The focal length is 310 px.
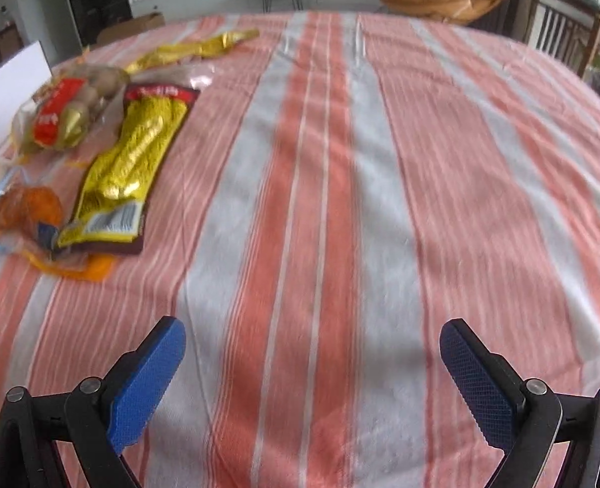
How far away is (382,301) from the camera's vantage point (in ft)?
0.418

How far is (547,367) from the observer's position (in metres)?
0.098

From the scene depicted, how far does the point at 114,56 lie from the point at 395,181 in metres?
0.516

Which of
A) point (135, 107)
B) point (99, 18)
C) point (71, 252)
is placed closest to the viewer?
point (71, 252)

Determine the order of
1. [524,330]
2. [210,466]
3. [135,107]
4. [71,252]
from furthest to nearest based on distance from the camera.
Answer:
[135,107], [71,252], [524,330], [210,466]

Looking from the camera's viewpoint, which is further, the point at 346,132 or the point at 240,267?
the point at 346,132

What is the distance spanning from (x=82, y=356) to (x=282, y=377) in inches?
3.88

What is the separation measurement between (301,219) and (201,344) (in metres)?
0.078

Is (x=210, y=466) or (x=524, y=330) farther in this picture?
(x=524, y=330)

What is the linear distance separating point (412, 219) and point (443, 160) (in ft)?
0.194

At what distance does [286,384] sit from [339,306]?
0.039 meters

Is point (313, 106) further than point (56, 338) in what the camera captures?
Yes

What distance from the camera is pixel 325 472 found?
0.088 metres

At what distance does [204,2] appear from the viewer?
6.628 feet

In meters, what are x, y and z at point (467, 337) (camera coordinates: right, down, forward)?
(0.055, 0.031, 0.088)

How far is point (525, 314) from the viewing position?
11.5cm

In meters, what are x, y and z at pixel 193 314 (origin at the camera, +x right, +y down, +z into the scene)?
(-0.047, 0.031, 0.128)

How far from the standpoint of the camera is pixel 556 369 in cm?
9.6

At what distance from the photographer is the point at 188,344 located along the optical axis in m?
0.120

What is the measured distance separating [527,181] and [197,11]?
301.9cm

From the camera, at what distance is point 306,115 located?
211 millimetres

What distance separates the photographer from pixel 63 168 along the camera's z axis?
0.203m

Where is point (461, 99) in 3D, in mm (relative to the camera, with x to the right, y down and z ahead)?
(144, -128, 225)
